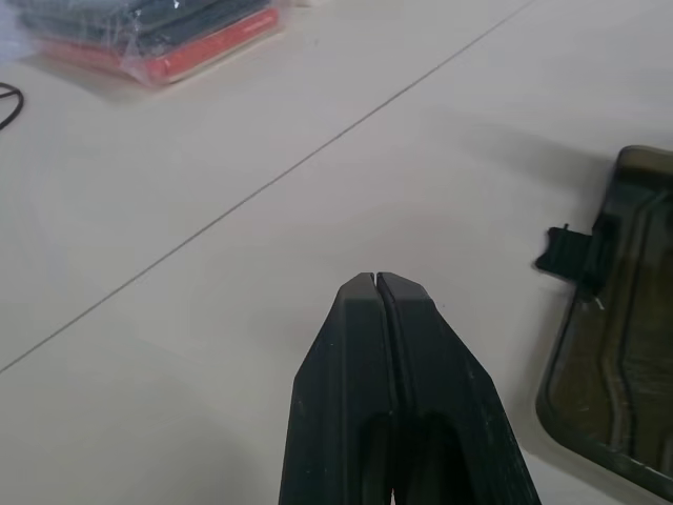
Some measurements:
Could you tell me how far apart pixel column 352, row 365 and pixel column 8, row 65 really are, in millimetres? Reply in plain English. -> The distance separating pixel column 352, row 365 and pixel column 8, row 65 is roughly 585 mm.
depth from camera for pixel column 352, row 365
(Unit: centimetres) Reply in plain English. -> Seen from the camera, pixel column 352, row 365 lies at a depth of 6.3 cm.
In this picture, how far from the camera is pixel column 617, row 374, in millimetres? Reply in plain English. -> From the lens, pixel column 617, row 374 is about 163 mm away.
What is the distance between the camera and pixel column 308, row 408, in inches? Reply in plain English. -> Along the camera's viewing axis, pixel column 308, row 408 is 2.4 in out.
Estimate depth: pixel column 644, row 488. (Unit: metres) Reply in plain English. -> From the viewpoint of this photo, pixel column 644, row 488 is 0.139 m away.
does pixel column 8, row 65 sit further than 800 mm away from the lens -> No.
